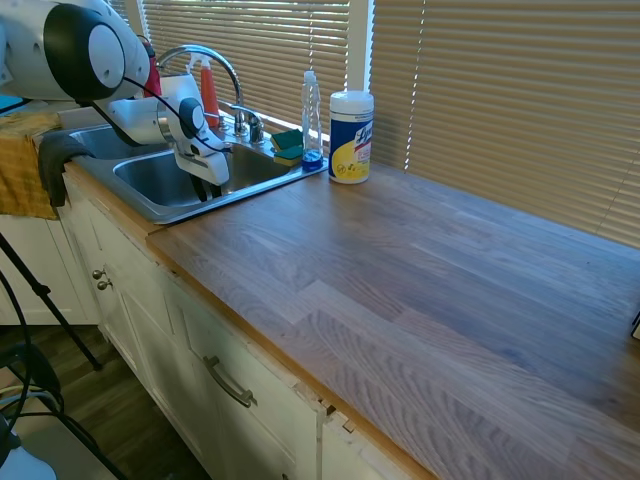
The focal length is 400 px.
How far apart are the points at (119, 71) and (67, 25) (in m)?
0.07
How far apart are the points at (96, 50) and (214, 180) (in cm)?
53.2
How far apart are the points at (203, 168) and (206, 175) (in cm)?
1.8
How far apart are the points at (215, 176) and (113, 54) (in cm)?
49.8
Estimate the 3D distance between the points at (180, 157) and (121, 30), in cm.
50.0
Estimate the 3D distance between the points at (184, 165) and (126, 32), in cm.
49.7
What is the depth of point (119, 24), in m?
0.56
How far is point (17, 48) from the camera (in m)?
0.42
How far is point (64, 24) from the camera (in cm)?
42.0
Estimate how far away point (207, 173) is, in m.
0.98
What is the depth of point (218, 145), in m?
0.94
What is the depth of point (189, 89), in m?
0.88
